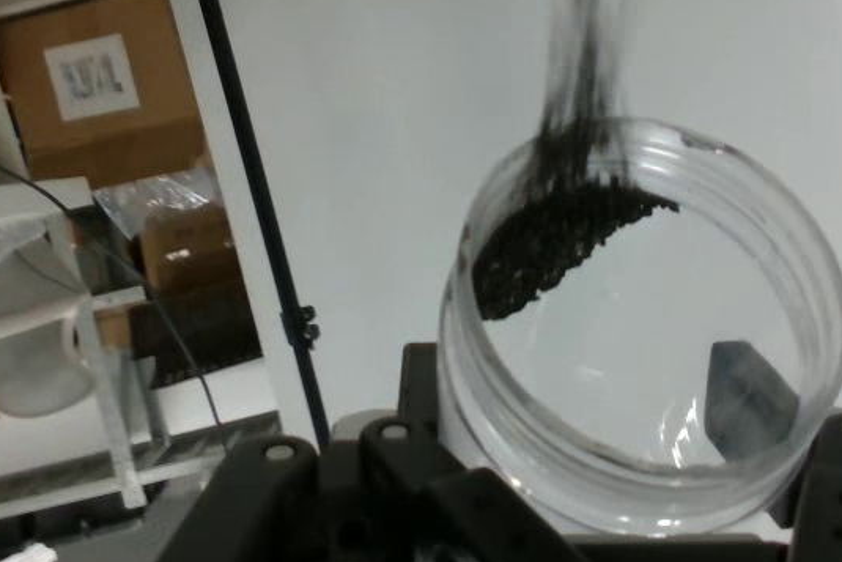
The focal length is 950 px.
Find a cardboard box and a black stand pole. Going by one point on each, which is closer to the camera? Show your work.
Cardboard box: pixel (95, 71), depth ≈ 123.0 cm
Black stand pole: pixel (301, 334), depth ≈ 86.6 cm
Compare the depths: 86.6 < 123.0
Closer to the camera: black stand pole
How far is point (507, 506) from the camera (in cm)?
11.5
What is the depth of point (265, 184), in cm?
89.8
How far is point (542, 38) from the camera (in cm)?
102.3
